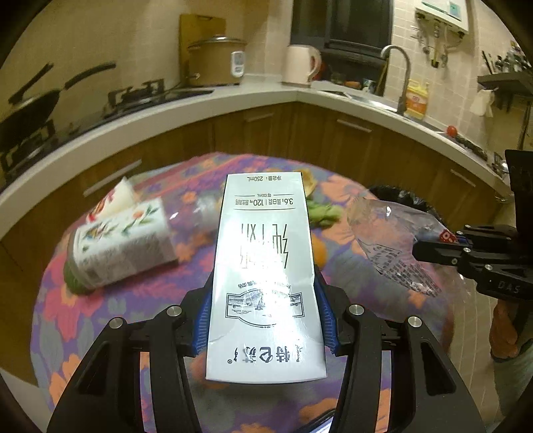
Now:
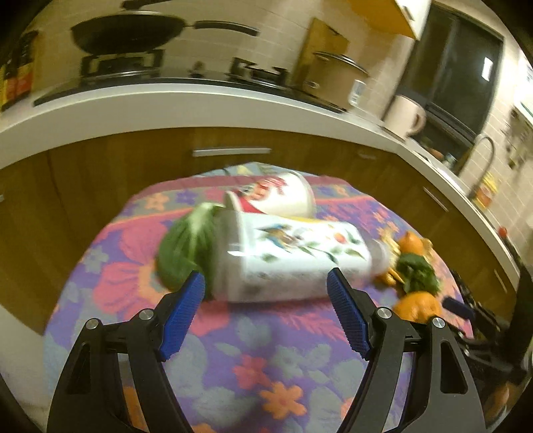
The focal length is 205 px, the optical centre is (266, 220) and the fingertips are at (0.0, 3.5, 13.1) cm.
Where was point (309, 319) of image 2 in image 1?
[155, 287]
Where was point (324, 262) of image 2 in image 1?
[118, 238]
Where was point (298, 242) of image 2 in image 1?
[104, 230]
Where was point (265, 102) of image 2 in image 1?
[125, 125]
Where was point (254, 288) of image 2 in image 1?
[90, 272]
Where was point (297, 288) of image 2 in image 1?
[119, 264]
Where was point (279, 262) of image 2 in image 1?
[91, 249]
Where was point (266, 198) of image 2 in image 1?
[103, 207]
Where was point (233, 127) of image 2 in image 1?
[103, 160]
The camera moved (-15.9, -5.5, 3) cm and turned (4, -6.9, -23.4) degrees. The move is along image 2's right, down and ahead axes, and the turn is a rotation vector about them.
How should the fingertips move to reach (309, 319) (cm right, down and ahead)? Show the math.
Match in image 1: (155, 287)
Lens distortion: too large to triangulate
Depth: about 16.9 cm
Right of the camera: about 4.0 cm
Down from the camera: about 9.1 cm
From the fingertips = (right, down, depth) - fingertips = (4.0, 9.1, 16.9) - (0.0, 3.5, 13.1) = (4.0, 5.6, 3.8) cm
Between the fingers? no
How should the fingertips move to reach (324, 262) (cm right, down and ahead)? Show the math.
Match in image 1: (118, 238)
Lens distortion: too large to triangulate
Depth: about 14.3 cm
Right of the camera: about 4.2 cm
Down from the camera: about 3.1 cm
From the fingertips = (right, down, depth) - fingertips = (4.2, 3.1, 14.3) - (0.0, 3.5, 13.1) = (4.2, -0.4, 1.2) cm
Between the fingers? maybe
